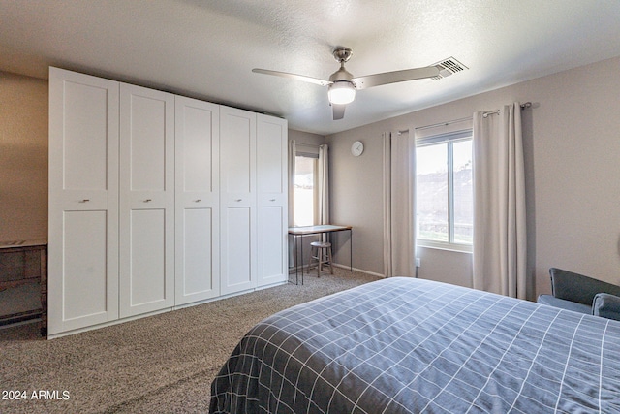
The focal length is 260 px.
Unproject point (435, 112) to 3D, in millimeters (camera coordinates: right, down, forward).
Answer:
(1711, -1282, 3582)

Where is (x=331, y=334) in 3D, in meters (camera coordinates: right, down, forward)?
(0.10, 0.57, 1.18)

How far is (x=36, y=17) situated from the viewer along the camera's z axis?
1790 millimetres

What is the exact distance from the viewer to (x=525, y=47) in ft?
7.05

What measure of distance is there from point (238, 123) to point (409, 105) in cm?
230

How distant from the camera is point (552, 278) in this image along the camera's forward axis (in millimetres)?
2133

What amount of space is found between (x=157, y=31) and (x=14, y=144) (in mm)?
2006

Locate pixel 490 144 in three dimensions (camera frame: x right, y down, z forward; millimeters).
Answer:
(2088, -717, 3035)

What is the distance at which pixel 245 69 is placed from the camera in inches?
99.0

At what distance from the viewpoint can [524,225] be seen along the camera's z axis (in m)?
2.73

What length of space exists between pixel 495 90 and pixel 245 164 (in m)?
3.12

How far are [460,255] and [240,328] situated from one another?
2799 mm

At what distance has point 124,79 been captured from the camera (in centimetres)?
271

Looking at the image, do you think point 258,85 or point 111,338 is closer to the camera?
point 111,338

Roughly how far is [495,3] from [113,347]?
149 inches

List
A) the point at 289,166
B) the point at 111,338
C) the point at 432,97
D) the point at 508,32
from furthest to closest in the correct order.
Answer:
the point at 289,166 → the point at 432,97 → the point at 111,338 → the point at 508,32

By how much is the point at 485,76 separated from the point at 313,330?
2996mm

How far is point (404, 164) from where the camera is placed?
152 inches

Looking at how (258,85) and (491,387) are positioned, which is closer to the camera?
(491,387)

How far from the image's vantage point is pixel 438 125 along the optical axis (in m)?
3.54

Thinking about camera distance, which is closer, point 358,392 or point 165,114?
point 358,392

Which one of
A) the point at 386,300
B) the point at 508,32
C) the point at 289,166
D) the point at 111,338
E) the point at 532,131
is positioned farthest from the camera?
the point at 289,166

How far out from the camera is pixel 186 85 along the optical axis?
9.47 ft
